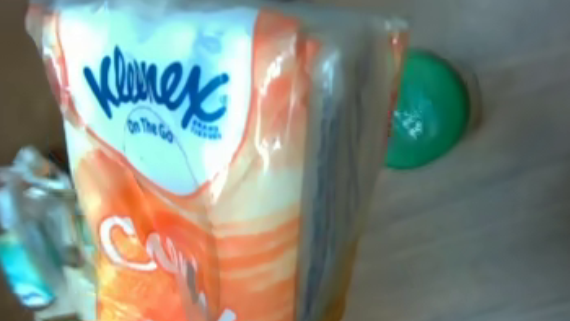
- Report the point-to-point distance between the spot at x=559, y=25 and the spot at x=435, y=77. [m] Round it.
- 0.10 m.
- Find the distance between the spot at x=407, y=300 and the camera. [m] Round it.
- 0.39 m.
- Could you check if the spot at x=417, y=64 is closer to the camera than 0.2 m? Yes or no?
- No.
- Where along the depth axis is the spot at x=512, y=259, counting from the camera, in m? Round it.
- 0.35 m.
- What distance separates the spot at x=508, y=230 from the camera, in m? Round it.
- 0.35 m.
